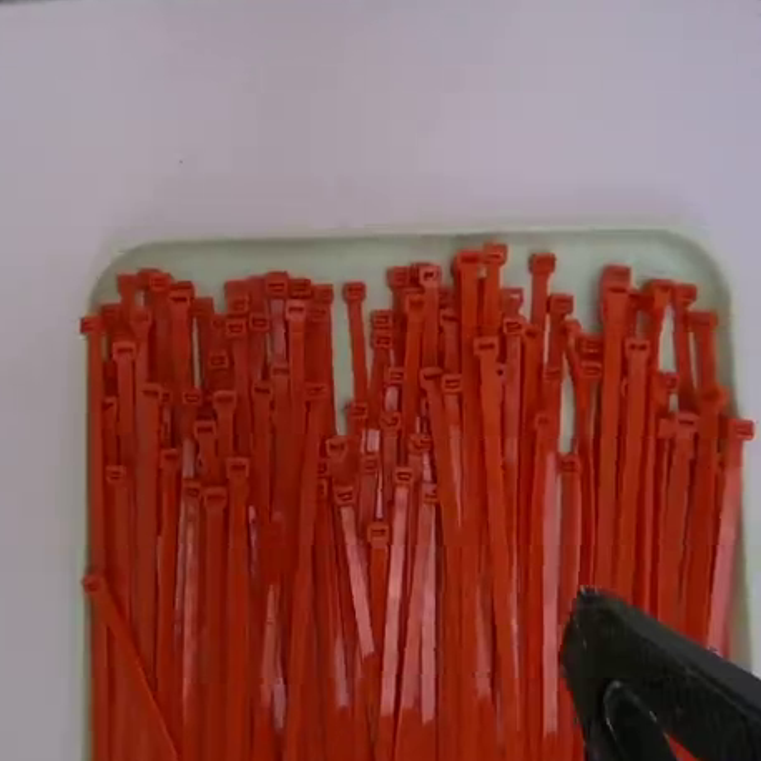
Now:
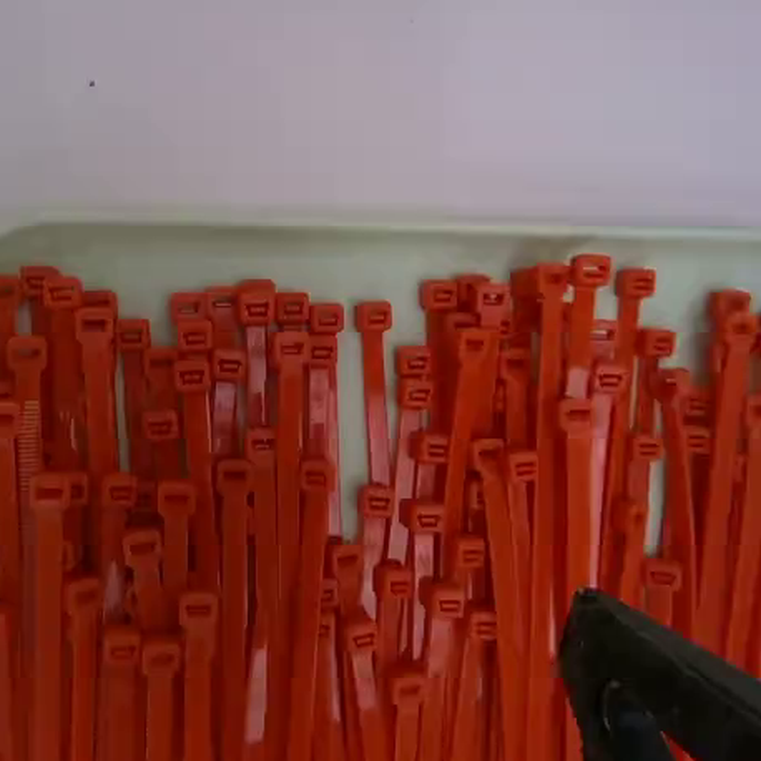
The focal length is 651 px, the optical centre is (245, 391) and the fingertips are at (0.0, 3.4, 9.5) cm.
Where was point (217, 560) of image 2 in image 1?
[252, 442]
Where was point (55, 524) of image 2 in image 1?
[153, 413]
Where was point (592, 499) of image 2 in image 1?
[508, 408]
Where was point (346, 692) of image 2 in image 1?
[336, 530]
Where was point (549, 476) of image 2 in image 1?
[472, 390]
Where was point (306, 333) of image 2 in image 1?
[308, 302]
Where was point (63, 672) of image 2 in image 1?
[158, 506]
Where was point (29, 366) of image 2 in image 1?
[142, 325]
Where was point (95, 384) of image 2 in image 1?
[178, 334]
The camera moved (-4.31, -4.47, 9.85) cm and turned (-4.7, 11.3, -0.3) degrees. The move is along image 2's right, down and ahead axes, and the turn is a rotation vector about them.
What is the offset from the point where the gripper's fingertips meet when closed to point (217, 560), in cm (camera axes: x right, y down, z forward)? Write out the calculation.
Same point in image 1: (252, 442)
Lens distortion: small
Corrected for the turn = (252, 442) rotated by (4.7, -11.3, 0.3) degrees = (122, 388)
Disparity in y = 388 - 560 = -172 px
Pixels from centre = 388 - 391 = -3 px
Depth = (focal length * move down - pixels from centre * move ahead) / disparity = (651 * (-4.47) - (-3) * 9.85) / (-172) = (-2909.97 - (-29.55)) / (-172) = -2880.42 / (-172) = 16.7 cm
Right of the camera = (x - centre x) * depth / focal length = (217 - 245) * 16.7 / 651 = -0.7 cm
Down from the camera = (y - centre y) * depth / focal length = (560 - 391) * 16.7 / 651 = 4.3 cm
From the fingertips = (right, down, depth) - fingertips = (-0.7, 4.3, 16.7) - (0.0, 3.4, 9.5) = (-0.7, 0.9, 7.2) cm
Between the fingers? no
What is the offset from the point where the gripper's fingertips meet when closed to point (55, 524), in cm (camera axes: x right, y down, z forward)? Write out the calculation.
Same point in image 1: (153, 413)
Lens distortion: small
Corrected for the turn = (153, 413) rotated by (4.7, -11.3, 0.3) degrees = (16, 358)
Disparity in y = 358 - 524 = -166 px
Pixels from centre = 358 - 391 = -33 px
Depth = (focal length * move down - pixels from centre * move ahead) / disparity = (651 * (-4.47) - (-33) * 9.85) / (-166) = (-2909.97 - (-325.05)) / (-166) = -2584.92 / (-166) = 15.6 cm
Right of the camera = (x - centre x) * depth / focal length = (55 - 245) * 15.6 / 651 = -4.6 cm
Down from the camera = (y - centre y) * depth / focal length = (524 - 391) * 15.6 / 651 = 3.2 cm
From the fingertips = (right, down, depth) - fingertips = (-4.6, 3.2, 15.6) - (0.0, 3.4, 9.5) = (-4.6, -0.2, 6.1) cm
Between the fingers? no
